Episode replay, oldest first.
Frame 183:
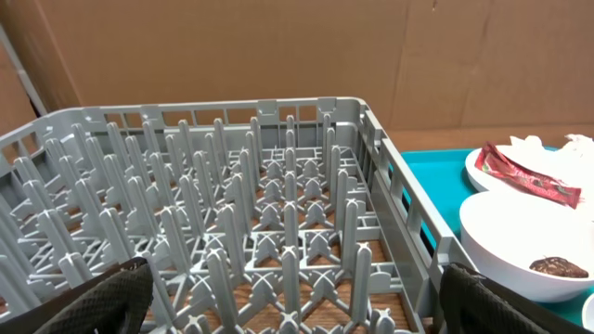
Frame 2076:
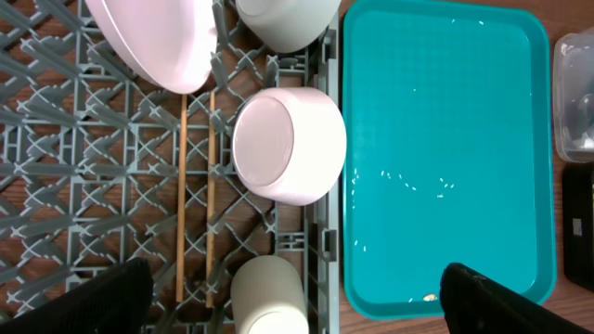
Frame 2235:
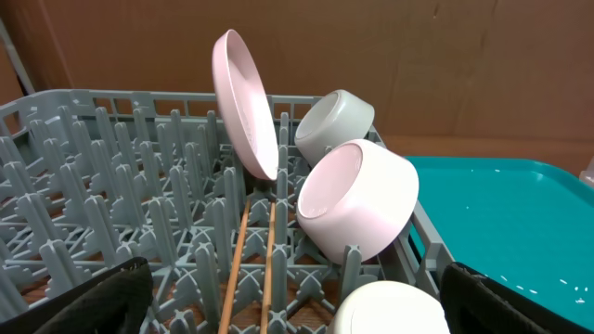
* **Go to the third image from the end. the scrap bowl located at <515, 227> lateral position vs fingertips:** Right: 23cm.
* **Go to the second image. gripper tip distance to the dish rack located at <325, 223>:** 19cm.
